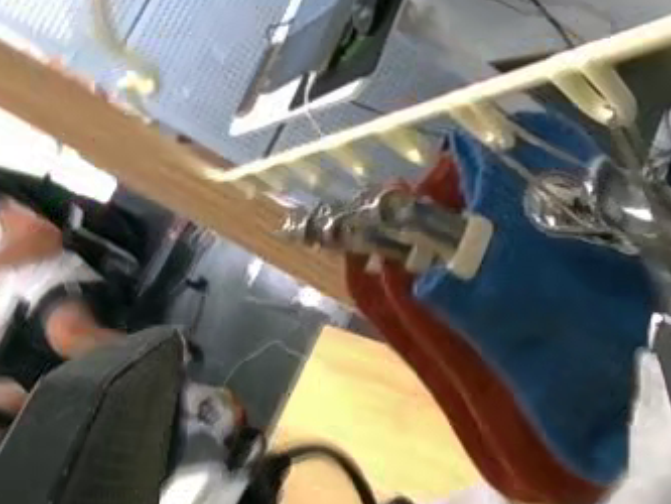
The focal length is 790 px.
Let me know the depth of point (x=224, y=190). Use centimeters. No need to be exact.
61 cm

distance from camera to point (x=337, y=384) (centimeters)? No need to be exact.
70 cm

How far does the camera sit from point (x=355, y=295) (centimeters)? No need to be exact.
31 cm

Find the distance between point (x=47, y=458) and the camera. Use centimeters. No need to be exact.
7 cm

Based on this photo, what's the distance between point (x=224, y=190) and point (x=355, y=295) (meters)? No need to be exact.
0.31 m

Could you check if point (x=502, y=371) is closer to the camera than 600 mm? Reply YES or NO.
YES

